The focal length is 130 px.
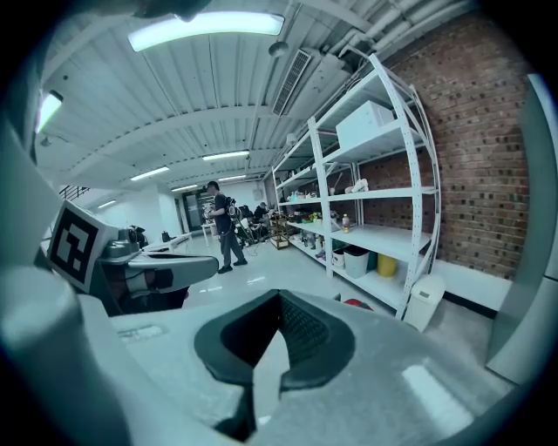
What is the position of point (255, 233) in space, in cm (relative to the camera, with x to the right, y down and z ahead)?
(-72.2, 22.5, 384.3)

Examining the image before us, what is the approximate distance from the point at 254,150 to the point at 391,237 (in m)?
4.159

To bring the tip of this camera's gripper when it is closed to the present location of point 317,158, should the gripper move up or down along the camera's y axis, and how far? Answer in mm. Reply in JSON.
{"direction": "up", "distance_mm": 828}

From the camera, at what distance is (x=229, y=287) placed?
1.714 meters

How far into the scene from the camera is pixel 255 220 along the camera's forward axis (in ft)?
15.407

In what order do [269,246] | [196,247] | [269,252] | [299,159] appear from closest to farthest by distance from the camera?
[299,159], [269,252], [269,246], [196,247]

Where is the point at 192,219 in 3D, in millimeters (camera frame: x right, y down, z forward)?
(-3920, -324, 5226)

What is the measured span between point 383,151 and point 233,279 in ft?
8.386

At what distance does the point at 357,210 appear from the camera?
5.383ft

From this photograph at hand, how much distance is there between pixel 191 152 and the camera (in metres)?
2.988

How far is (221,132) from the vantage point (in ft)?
8.269

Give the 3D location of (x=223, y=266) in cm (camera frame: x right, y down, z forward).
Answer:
(-101.3, 71.2, 219.5)

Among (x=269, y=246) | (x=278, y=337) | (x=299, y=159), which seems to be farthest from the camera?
(x=269, y=246)

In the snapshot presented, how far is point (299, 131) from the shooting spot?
2.502 m

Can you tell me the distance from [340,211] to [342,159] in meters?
0.998

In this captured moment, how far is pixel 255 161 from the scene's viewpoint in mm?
4816

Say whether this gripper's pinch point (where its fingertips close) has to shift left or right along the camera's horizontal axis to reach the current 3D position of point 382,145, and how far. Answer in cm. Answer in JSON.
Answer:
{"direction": "right", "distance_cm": 85.7}

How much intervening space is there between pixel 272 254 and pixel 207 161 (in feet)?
12.328

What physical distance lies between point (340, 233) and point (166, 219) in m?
6.262

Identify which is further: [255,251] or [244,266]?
[255,251]

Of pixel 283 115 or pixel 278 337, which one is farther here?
pixel 283 115

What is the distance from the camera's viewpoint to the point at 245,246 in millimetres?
3511

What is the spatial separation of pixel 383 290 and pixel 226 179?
5.741 meters

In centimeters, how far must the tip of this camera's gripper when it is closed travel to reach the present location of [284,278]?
181.8

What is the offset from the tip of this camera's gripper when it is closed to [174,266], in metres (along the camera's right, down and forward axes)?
(-0.103, -0.012, 0.006)

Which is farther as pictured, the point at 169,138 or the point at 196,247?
the point at 196,247

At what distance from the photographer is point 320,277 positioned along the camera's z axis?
1648 mm
